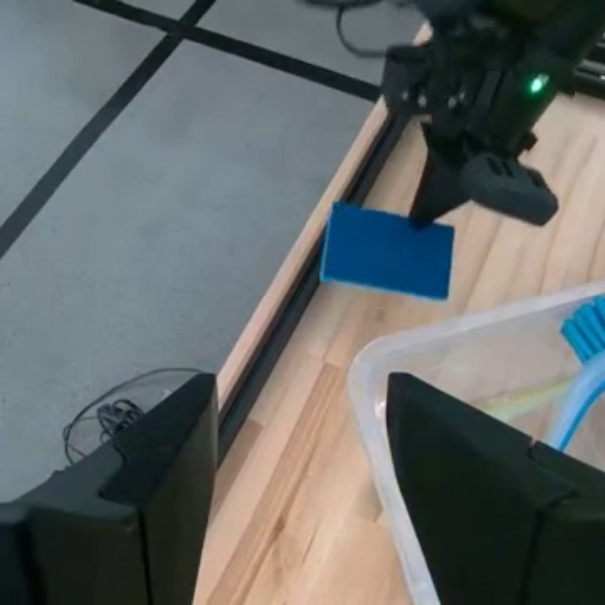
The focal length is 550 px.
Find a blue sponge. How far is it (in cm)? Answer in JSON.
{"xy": [384, 254], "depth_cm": 43.9}
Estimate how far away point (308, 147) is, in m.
1.694
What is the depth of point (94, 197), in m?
1.647
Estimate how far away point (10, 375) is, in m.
1.408
